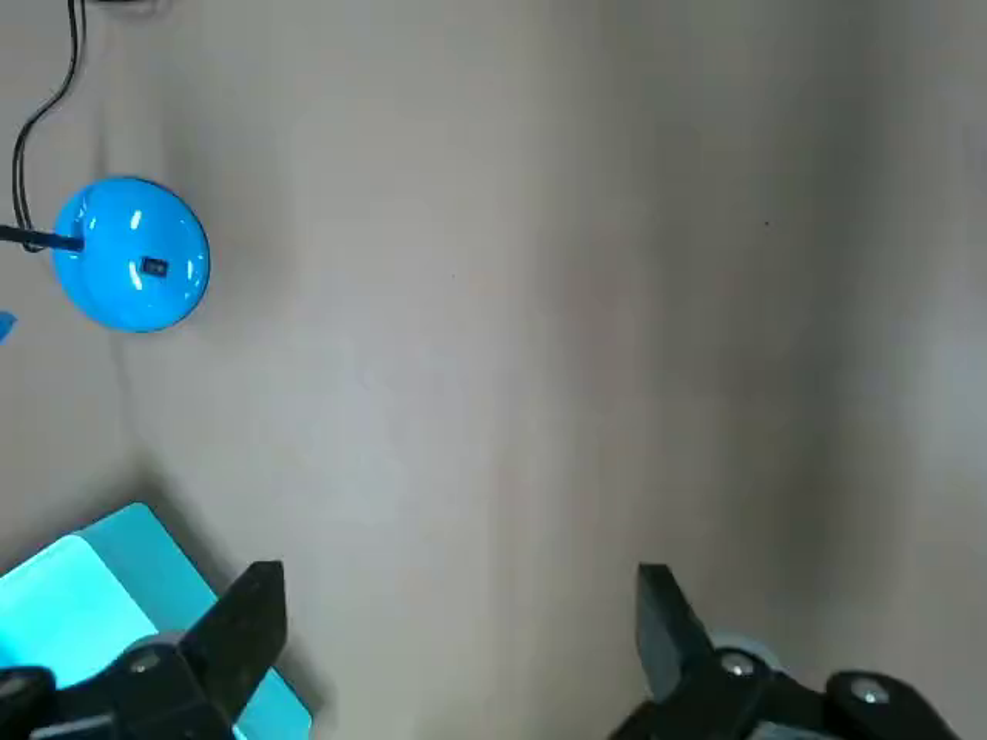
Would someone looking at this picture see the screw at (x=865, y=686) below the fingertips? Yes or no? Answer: yes
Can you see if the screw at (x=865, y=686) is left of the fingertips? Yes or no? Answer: no
